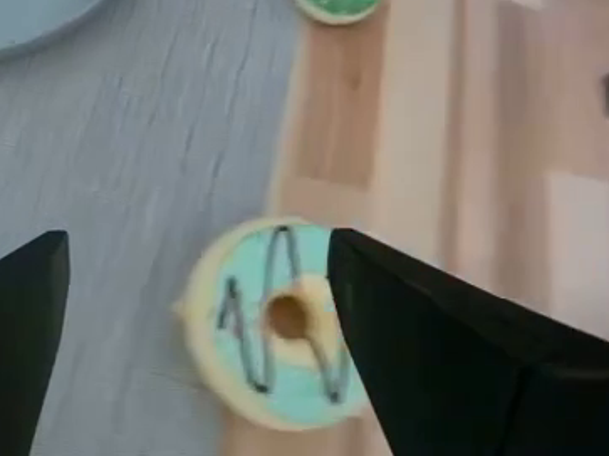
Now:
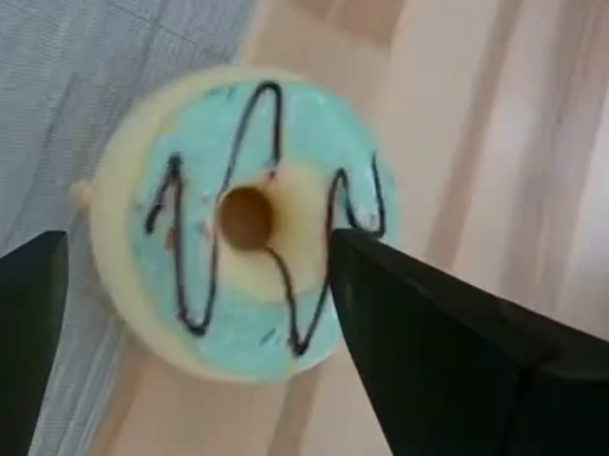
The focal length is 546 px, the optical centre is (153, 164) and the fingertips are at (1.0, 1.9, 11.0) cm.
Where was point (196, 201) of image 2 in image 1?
[248, 306]
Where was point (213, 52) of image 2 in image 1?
[249, 210]
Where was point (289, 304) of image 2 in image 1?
[321, 369]
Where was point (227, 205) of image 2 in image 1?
[271, 308]
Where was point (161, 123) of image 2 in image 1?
[221, 259]
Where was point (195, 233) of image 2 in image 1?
[251, 327]
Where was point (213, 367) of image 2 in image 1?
[278, 416]
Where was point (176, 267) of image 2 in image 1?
[242, 349]
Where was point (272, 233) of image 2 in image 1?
[306, 327]
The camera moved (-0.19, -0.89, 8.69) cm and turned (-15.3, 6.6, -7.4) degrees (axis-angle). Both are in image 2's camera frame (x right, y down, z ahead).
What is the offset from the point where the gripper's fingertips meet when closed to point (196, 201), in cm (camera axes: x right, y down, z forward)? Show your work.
Same point in image 1: (248, 306)
Lens distortion: small
Without the rotation = (248, 306) rotated by (15.3, -6.6, 7.4) degrees = (173, 163)
Shift in y = 163 - 201 = -38 px
Pixels from centre = 163 - 164 = -1 px
Depth = (focal length × move down - pixels from centre × move ahead) / shift = (546 × (-0.89) - (-1) × 8.69) / (-38) = (-485.94 - (-8.69)) / (-38) = -477.25 / (-38) = 12.6 cm
Right of the camera = (x - centre x) × depth / focal length = (196 - 153) × 12.6 / 546 = 1.0 cm
Down from the camera = (y - centre y) × depth / focal length = (201 - 164) × 12.6 / 546 = 0.9 cm
From the fingertips = (right, down, depth) - fingertips = (1.0, 0.9, 12.6) - (1.0, 1.9, 11.0) = (0.0, -1.0, 1.6) cm
Is that point where the fingertips would close? no
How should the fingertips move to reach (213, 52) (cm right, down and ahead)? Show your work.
Same point in image 1: (249, 210)
Lens distortion: small
Without the rotation = (249, 210) rotated by (15.3, -6.6, 7.4) degrees = (188, 72)
Shift in x = 188 - 213 = -25 px
Pixels from centre = 188 - 153 = 35 px
Depth = (focal length × move right - pixels from centre × move ahead) / shift = (546 × (-0.19) - 35 × 8.69) / (-25) = (-103.74 - 304.15) / (-25) = -407.89 / (-25) = 16.3 cm
Right of the camera = (x - centre x) × depth / focal length = (213 - 153) × 16.3 / 546 = 1.8 cm
Down from the camera = (y - centre y) × depth / focal length = (52 - 164) × 16.3 / 546 = -3.3 cm
From the fingertips = (right, down, depth) - fingertips = (1.8, -3.3, 16.3) - (1.0, 1.9, 11.0) = (0.8, -5.2, 5.3) cm
Is that point where the fingertips would close? no
